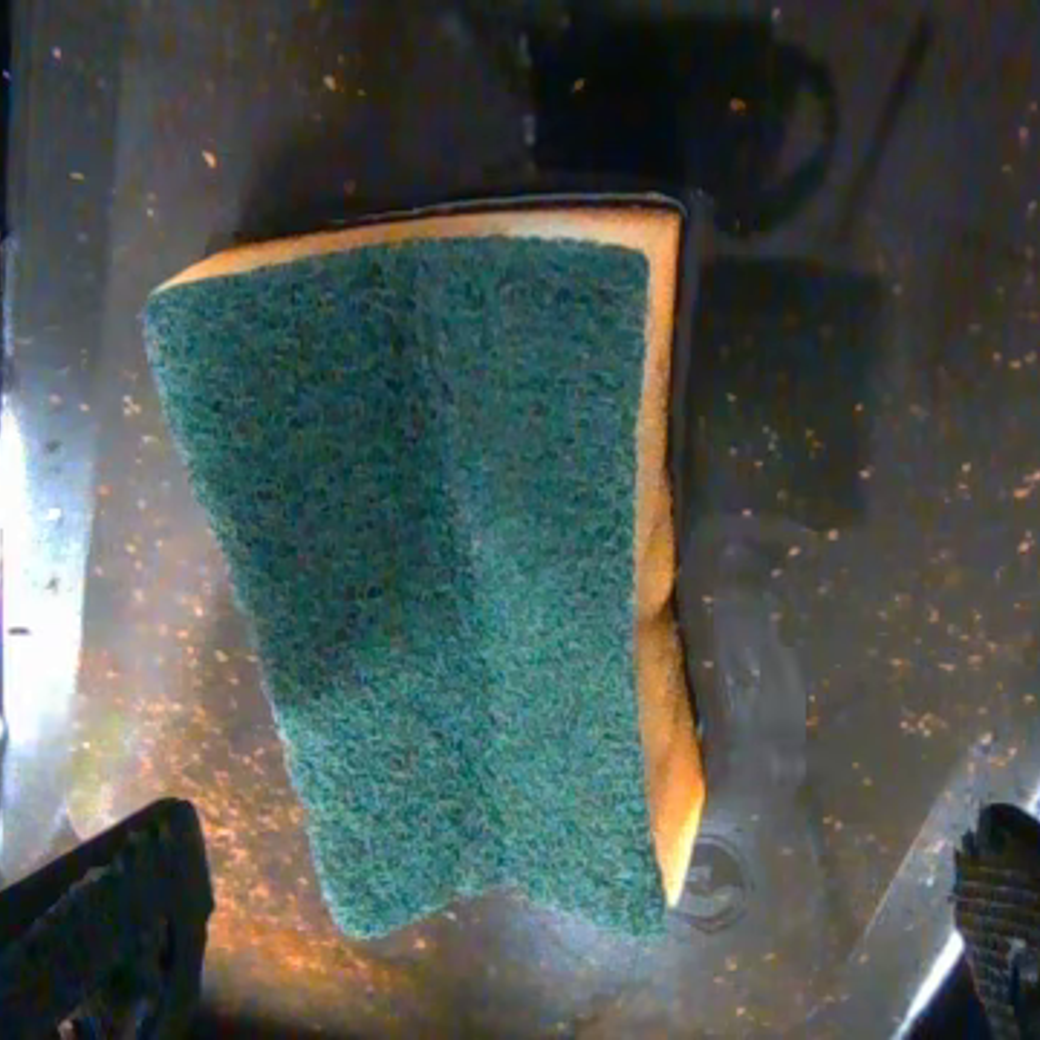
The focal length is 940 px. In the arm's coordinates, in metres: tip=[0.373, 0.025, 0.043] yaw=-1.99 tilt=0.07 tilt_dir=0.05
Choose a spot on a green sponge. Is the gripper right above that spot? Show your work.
Green sponge: pixel (431, 550)
Spot straight below the gripper: (580, 736)
Error right in the image ≈ -0.018 m
Error up in the image ≈ 0.023 m
Image right, in the arm's axes = (cos(yaw), sin(yaw)) = (cos(-1.99), sin(-1.99)) = (-0.407, -0.913)
Image up, in the arm's axes = (-sin(yaw), cos(yaw)) = (0.913, -0.407)
Move = error right · image right + error up · image up = -0.018 · (-0.407, -0.913) + 0.023 · (0.913, -0.407) = (0.028, 0.007) m
Target = tip + move = (0.373, 0.025) + (0.028, 0.007) = (0.401, 0.032) m
Length of the move = √(0.028² + 0.007²) = 0.029 m
Lined up (within 0.02 m)? 0.029 ≥ 0.02, so no
